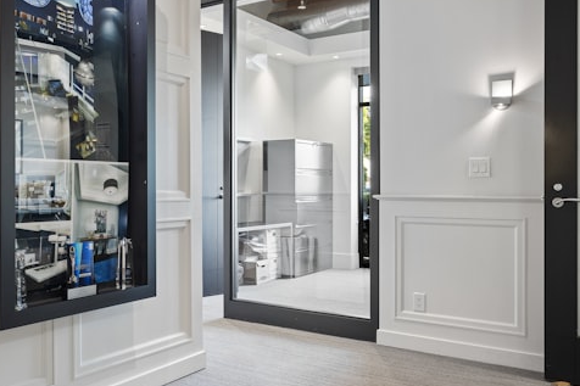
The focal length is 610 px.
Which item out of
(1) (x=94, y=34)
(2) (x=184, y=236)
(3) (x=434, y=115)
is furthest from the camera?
(3) (x=434, y=115)

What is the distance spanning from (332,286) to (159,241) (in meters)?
1.72

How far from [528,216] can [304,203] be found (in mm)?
1523

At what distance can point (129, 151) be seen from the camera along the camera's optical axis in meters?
2.89

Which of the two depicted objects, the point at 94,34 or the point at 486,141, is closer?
the point at 94,34

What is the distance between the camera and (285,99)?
467 centimetres

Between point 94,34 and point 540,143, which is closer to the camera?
point 94,34

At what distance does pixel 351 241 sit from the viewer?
452 centimetres

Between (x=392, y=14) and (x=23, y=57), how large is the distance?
104 inches

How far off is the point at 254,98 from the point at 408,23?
128 centimetres

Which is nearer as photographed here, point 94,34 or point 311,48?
point 94,34

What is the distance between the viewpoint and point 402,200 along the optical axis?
418 centimetres

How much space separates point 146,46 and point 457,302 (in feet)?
8.06

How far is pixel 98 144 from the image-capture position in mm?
2719

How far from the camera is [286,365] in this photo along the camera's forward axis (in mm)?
3622

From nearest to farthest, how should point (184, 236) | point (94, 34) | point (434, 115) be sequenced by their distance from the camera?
point (94, 34) < point (184, 236) < point (434, 115)

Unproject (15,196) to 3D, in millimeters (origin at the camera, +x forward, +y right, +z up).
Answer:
(2237, -1056, -14)

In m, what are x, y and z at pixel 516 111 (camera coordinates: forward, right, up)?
(3.84, 1.30, 0.48)

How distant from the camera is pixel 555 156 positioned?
3553mm

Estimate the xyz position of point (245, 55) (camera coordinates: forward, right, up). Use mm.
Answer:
(4878, -369, 1086)

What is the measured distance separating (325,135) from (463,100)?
986mm

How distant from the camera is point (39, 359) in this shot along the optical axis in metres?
2.46

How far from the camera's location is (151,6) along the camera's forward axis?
2.95 m
